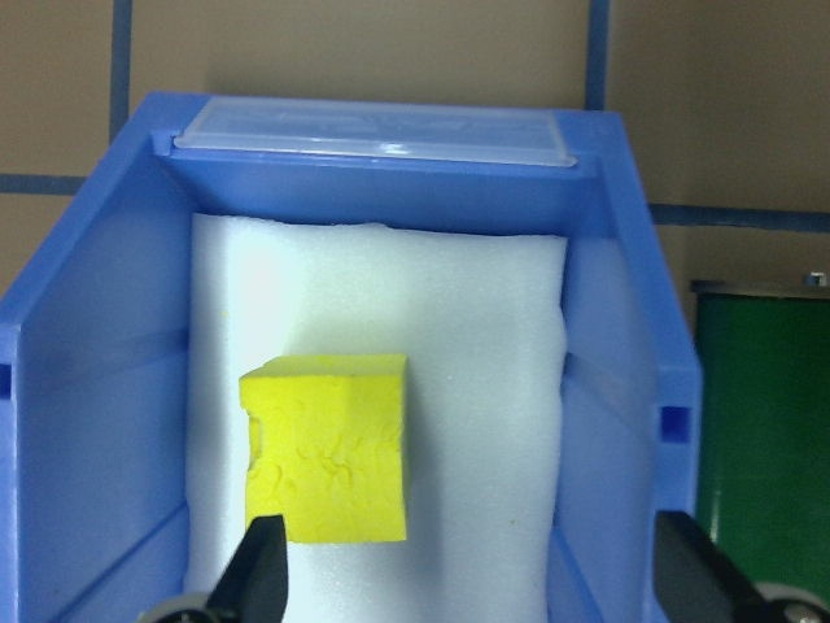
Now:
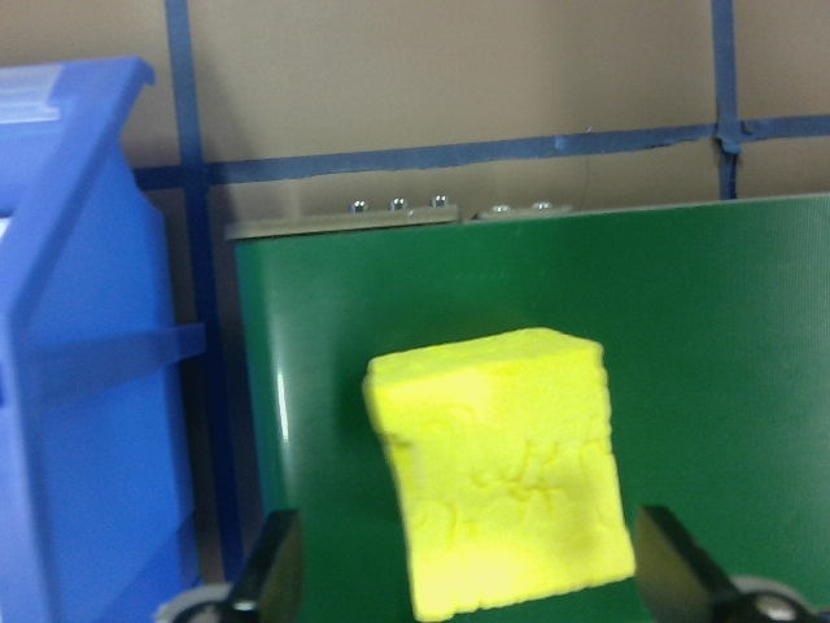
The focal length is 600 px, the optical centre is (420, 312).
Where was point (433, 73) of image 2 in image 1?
[825, 146]
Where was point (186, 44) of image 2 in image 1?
[602, 91]
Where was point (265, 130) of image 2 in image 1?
[661, 178]
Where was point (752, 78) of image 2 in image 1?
out of view
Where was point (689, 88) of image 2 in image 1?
out of view
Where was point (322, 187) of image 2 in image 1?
[704, 236]
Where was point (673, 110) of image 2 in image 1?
out of view
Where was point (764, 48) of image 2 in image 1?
out of view
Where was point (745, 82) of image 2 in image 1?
out of view
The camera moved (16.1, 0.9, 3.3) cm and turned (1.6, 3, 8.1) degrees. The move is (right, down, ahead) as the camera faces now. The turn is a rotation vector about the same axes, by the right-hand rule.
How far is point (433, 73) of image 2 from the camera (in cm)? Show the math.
Same point in image 1: (825, 146)
Lens distortion: small
Without the rotation = (825, 146) rotated by (-1.6, -3, -8.1) degrees = (753, 118)
Shift in x = 753 − 433 = 320 px
Pixels from centre = 753 − 420 = 333 px
Depth = (focal length × move right − pixels from centre × move ahead) ÷ shift = (600 × 16.1 − 333 × 3.3) ÷ 320 = (9660 − 1098.9) ÷ 320 = 8561.1 ÷ 320 = 26.8 cm
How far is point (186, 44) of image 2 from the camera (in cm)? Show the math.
Same point in image 1: (602, 91)
Lens distortion: small
Without the rotation = (602, 91) rotated by (-1.6, -3, -8.1) degrees = (536, 92)
Shift in x = 536 − 186 = 350 px
Pixels from centre = 536 − 420 = 116 px
Depth = (focal length × move right − pixels from centre × move ahead) ÷ shift = (600 × 16.1 − 116 × 3.3) ÷ 350 = (9660 − 382.8) ÷ 350 = 9277.2 ÷ 350 = 26.5 cm
